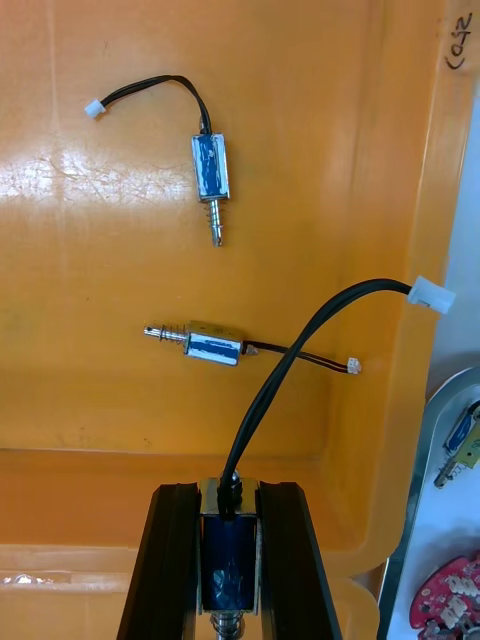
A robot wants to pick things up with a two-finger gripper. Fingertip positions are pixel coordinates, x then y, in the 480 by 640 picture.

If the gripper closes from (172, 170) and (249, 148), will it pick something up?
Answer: Yes

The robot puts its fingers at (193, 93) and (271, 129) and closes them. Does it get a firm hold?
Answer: No

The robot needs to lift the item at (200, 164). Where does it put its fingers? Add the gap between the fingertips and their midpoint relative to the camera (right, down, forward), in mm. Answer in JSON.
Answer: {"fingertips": [[173, 168], [248, 149]], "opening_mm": 38, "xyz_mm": [-10, -76, 196]}

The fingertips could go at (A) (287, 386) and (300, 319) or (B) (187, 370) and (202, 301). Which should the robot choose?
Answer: B

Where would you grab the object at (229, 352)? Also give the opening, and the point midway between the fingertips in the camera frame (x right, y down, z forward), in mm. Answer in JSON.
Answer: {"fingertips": [[197, 372], [207, 304]], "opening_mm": 40, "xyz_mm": [-16, 16, 219]}

